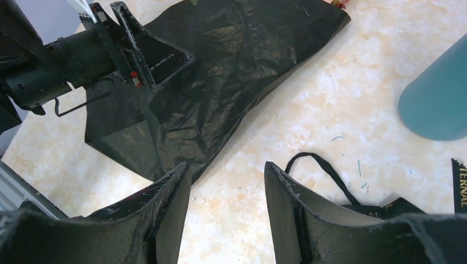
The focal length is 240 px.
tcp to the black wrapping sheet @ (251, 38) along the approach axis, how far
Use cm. 27.8 cm
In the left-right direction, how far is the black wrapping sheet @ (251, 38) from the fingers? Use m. Right by 0.034 m
